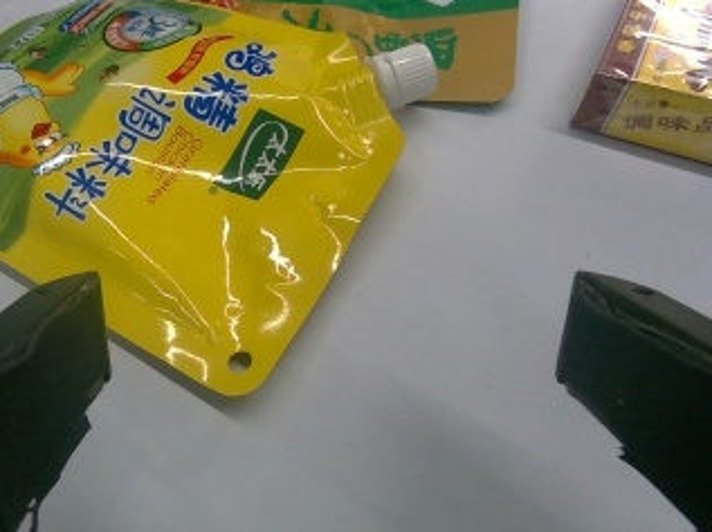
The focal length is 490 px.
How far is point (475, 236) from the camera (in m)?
0.162
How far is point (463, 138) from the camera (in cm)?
18.8
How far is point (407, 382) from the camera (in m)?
0.137
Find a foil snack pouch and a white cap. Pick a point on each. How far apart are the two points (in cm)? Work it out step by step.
Foil snack pouch: at (156, 144), depth ≈ 17.5 cm
White cap: at (403, 66), depth ≈ 18.2 cm
Gap in the image plane ≈ 9.6 cm
Depth gap = 18.2 - 17.5 = 0.7 cm
Distance = sqrt(gap in the image plane^2 + depth gap^2) = sqrt(9.6^2 + 0.7^2) = 9.6 cm
